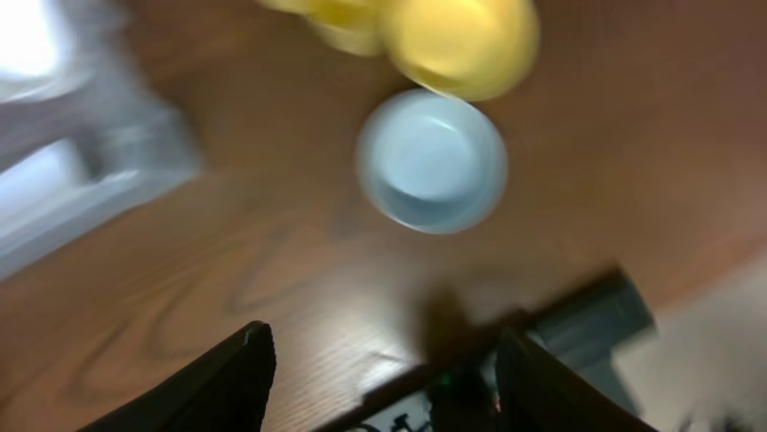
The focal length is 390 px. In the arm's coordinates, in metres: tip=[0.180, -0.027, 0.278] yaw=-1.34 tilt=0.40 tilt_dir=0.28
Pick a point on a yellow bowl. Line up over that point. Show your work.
Yellow bowl: pixel (461, 42)
Going straight down, the gripper lands at: (387, 242)
Gap right in the image ≈ 0.069 m
Gap up in the image ≈ 0.193 m
Image right, in the arm's axes = (cos(yaw), sin(yaw)) = (cos(-1.34), sin(-1.34)) = (0.229, -0.973)
Image up, in the arm's axes = (-sin(yaw), cos(yaw)) = (0.973, 0.229)
Move = gap right × image right + gap up × image up = 0.069 × (0.229, -0.973) + 0.193 × (0.973, 0.229) = (0.204, -0.023) m
Goal = tip + move = (0.180, -0.027) + (0.204, -0.023) = (0.384, -0.050) m
Length of the move = √(0.204² + (-0.023)²) = 0.205 m
Lined up before the move (within 0.02 m)? 0.205 ≥ 0.02, so no
